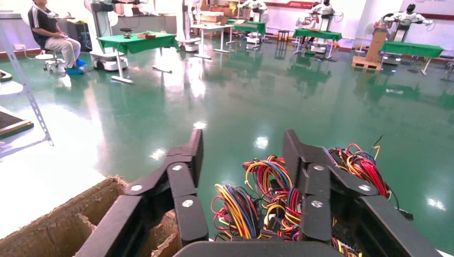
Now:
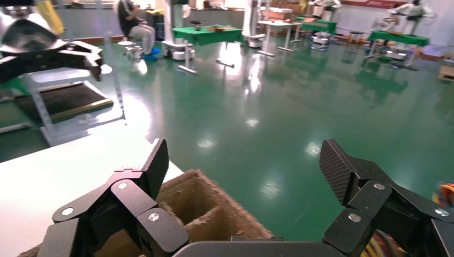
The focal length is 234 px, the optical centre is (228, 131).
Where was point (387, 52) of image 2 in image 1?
[311, 47]
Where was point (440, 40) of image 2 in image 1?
[349, 34]
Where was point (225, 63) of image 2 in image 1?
[162, 69]
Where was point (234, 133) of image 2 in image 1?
[178, 138]
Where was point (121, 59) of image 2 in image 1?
[41, 74]
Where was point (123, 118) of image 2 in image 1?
[48, 139]
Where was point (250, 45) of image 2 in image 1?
[187, 49]
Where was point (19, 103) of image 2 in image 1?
out of view
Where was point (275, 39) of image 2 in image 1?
[211, 42]
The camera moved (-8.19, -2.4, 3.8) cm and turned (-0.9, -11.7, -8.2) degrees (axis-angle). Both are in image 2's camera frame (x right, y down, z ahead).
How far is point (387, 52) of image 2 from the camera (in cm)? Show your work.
Match in image 1: (311, 47)
Lens distortion: small
Corrected for the turn = (311, 47) rotated by (0.9, 11.7, 8.2) degrees = (384, 51)
Shift in x = 384 - 387 = -3 px, too small to triangulate
Depth ≈ 581.6 cm
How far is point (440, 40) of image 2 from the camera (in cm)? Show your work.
Match in image 1: (349, 34)
Lens distortion: small
Corrected for the turn = (349, 34) rotated by (0.9, 11.7, 8.2) degrees = (435, 40)
Shift in x = 435 - 440 = -5 px, too small to triangulate
Depth ≈ 549.4 cm
